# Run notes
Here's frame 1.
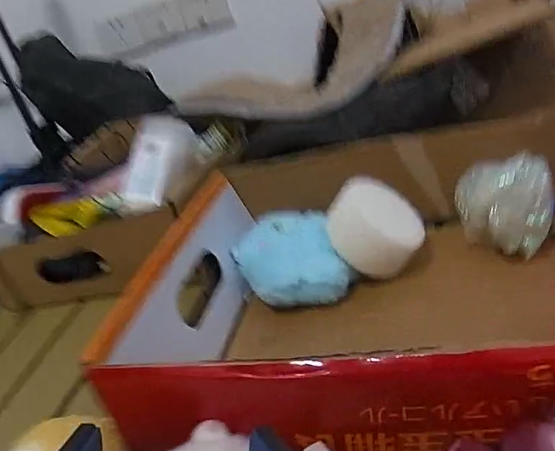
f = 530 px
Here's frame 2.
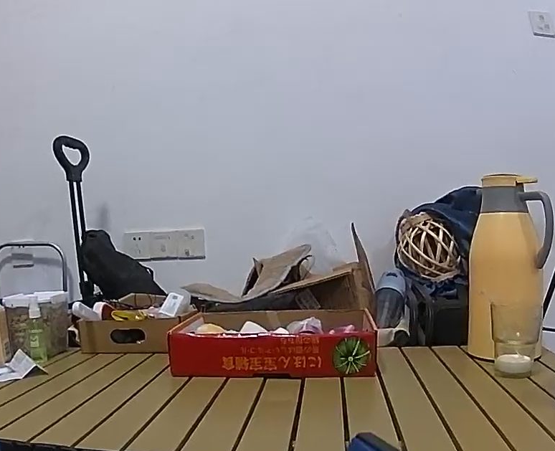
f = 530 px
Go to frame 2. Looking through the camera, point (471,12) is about 154.5 centimetres away.
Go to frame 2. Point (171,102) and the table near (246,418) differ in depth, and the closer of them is the table near (246,418).
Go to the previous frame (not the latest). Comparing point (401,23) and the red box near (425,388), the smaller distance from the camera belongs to the red box near (425,388).
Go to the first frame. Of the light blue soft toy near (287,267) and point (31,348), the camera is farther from point (31,348).
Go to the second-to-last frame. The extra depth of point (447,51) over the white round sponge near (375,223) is 11.6 centimetres.
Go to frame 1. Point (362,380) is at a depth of 18.0 centimetres.
